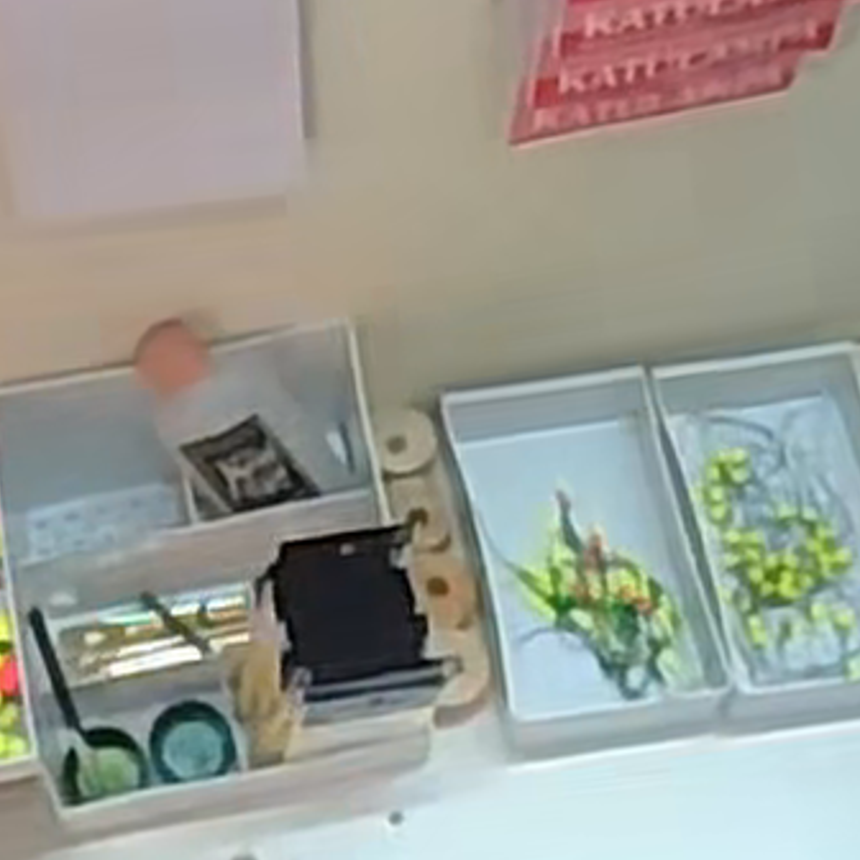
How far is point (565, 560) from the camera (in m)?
0.764
